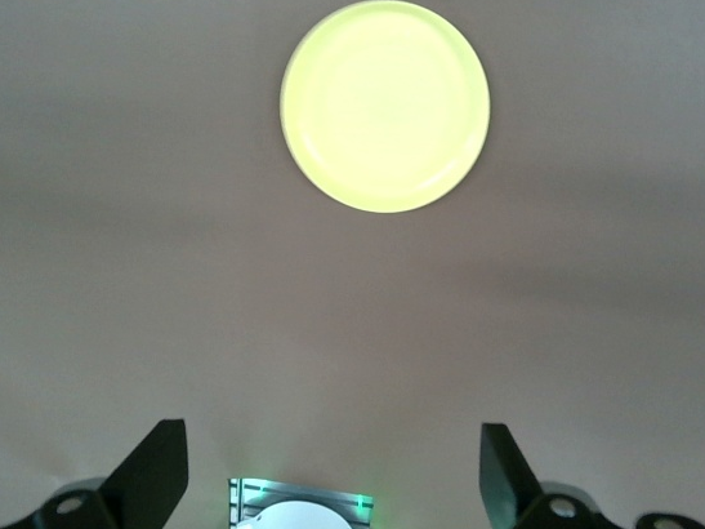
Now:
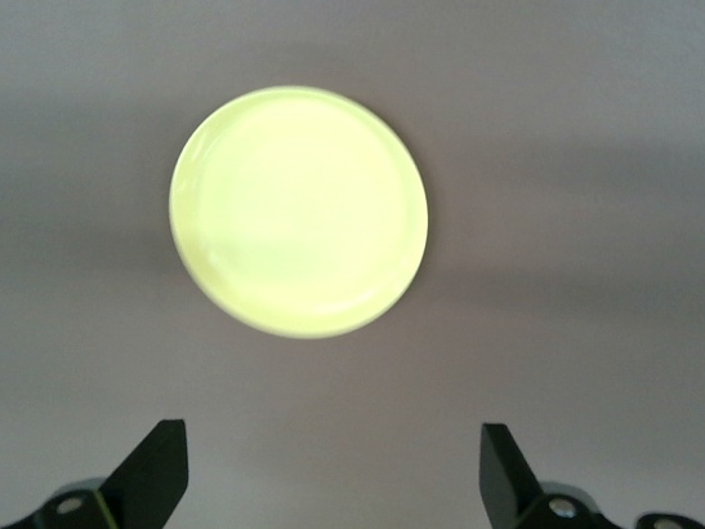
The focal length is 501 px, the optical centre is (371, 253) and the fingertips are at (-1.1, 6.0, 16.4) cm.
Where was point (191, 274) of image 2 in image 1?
[288, 146]
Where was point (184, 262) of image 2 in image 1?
[285, 135]
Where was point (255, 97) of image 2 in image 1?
[366, 6]
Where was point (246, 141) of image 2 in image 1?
[351, 41]
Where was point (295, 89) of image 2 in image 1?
[399, 3]
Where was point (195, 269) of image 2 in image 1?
[292, 142]
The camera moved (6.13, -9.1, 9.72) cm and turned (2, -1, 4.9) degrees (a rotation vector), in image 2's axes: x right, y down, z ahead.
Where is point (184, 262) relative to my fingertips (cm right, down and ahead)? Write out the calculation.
In image 1: (285, 135)
Lens distortion: small
Corrected for the turn = (285, 135) rotated by (-2, 1, -4.9) degrees = (286, 161)
Shift in x = 286 - 184 = 102 px
Pixels from centre = 286 - 371 = -85 px
Depth = (focal length * move right - pixels from centre * move ahead) / shift = (501 * 6.13 - (-85) * 9.72) / 102 = (3071.13 - (-826.2)) / 102 = 3897.33 / 102 = 38.2 cm
Right of the camera = (x - centre x) * depth / focal length = (184 - 371) * 38.2 / 501 = -14.3 cm
Down from the camera = (y - centre y) * depth / focal length = (262 - 253) * 38.2 / 501 = 0.7 cm
Offset = (right, down, depth) - fingertips = (-14.3, 0.7, 38.2) - (-1.1, 6.0, 16.4) = (-13.2, -5.3, 21.8) cm
Between the fingers? no
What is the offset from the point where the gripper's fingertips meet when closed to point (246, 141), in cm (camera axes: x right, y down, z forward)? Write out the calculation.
In image 1: (351, 41)
Lens distortion: small
Corrected for the turn = (351, 41) rotated by (-2, 1, -4.9) degrees = (343, 64)
Shift in x = 343 - 246 = 97 px
Pixels from centre = 343 - 371 = -28 px
Depth = (focal length * move right - pixels from centre * move ahead) / shift = (501 * 6.13 - (-28) * 9.72) / 97 = (3071.13 - (-272.16)) / 97 = 3343.29 / 97 = 34.5 cm
Right of the camera = (x - centre x) * depth / focal length = (246 - 371) * 34.5 / 501 = -8.6 cm
Down from the camera = (y - centre y) * depth / focal length = (141 - 253) * 34.5 / 501 = -7.7 cm
Offset = (right, down, depth) - fingertips = (-8.6, -7.7, 34.5) - (-1.1, 6.0, 16.4) = (-7.5, -13.7, 18.1) cm
Between the fingers? no
